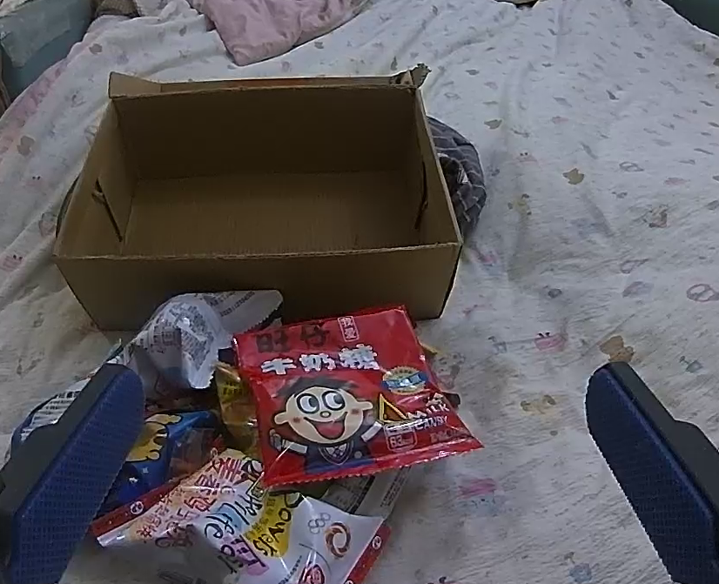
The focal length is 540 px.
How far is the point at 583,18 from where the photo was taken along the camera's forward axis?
98.3 cm

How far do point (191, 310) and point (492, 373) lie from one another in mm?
201

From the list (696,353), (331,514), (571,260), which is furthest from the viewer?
(571,260)

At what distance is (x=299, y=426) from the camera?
0.258m

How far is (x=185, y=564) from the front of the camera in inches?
8.21

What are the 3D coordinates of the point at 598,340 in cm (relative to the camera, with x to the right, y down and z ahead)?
(17.1, 3.9, 35.9)

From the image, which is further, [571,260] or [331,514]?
[571,260]

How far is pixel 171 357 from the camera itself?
0.992ft

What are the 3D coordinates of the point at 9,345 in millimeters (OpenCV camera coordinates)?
(-289, 54, 376)

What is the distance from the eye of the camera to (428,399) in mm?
288

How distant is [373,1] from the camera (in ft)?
3.462

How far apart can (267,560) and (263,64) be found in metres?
0.802

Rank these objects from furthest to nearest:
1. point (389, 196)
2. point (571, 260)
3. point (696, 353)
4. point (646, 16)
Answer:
point (646, 16) > point (389, 196) > point (571, 260) > point (696, 353)

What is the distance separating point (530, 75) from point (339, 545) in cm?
76.7

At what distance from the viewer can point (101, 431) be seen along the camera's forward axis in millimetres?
93

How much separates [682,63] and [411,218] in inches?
31.49

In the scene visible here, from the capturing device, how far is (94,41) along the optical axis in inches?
25.89

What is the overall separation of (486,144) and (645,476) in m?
0.570

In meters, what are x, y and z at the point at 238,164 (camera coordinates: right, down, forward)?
(-0.118, -0.121, 0.501)

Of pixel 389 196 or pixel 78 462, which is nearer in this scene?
pixel 78 462

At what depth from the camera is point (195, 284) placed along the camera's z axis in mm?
352

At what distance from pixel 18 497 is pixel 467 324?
0.364 metres
